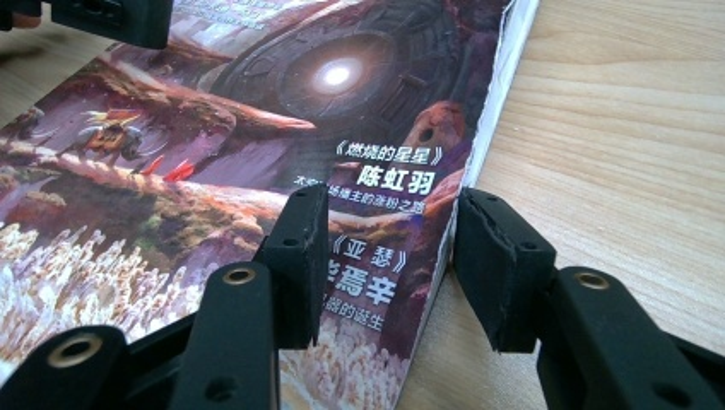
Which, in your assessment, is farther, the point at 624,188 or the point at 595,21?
the point at 595,21

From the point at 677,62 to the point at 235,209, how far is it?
0.187 meters

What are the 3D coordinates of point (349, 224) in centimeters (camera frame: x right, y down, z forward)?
(-0.3, 0.5, 10.2)

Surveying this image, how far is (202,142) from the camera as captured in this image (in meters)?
0.141

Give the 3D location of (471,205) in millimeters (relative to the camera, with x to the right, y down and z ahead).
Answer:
(27, 0, 91)

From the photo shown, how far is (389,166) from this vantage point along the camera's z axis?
0.360 feet

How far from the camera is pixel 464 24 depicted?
134 millimetres

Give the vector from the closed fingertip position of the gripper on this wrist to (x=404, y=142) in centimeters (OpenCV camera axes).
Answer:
(0.4, -2.8, 0.1)

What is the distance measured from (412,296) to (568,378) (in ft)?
0.115

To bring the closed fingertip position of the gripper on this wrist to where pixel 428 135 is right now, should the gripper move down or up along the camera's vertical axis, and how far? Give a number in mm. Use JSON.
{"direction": "up", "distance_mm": 29}

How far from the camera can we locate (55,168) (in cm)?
14.5

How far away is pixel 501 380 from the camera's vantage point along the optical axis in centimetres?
9.6

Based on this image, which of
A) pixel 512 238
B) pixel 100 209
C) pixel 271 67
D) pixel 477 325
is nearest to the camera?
pixel 512 238

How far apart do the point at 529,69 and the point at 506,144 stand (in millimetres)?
46

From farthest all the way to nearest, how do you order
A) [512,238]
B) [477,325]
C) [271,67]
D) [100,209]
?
[271,67] > [100,209] > [477,325] > [512,238]

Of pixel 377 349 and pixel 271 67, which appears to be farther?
pixel 271 67

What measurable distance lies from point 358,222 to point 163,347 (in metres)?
0.054

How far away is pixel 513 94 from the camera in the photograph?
0.152m

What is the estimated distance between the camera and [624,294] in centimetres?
6.4

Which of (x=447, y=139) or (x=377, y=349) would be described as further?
(x=447, y=139)

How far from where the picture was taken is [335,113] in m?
0.134

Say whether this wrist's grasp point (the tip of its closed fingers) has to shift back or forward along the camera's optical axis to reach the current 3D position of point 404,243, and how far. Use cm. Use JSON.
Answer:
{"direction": "back", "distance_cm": 1.7}

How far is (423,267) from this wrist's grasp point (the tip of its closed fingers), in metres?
0.023

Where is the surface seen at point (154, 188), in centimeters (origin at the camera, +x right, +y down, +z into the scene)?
(-7.2, -0.6, 12.8)

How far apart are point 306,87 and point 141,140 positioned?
0.070 metres

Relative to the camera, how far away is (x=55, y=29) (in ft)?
0.693

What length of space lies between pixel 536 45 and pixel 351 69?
8.7 cm
